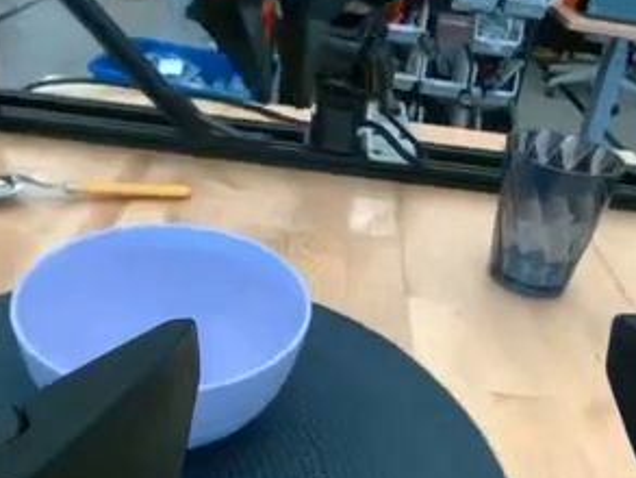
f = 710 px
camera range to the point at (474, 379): 45.7 centimeters
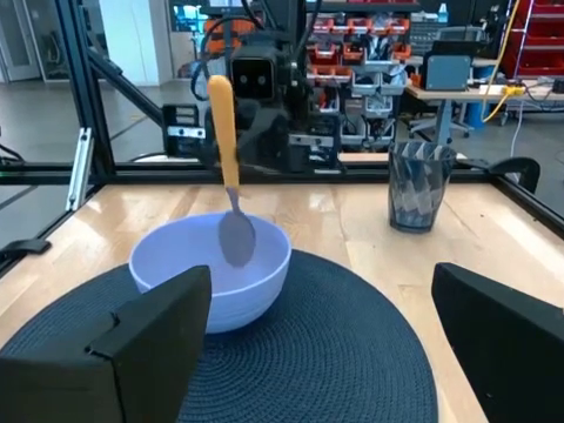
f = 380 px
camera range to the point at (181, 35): 495.9 centimeters
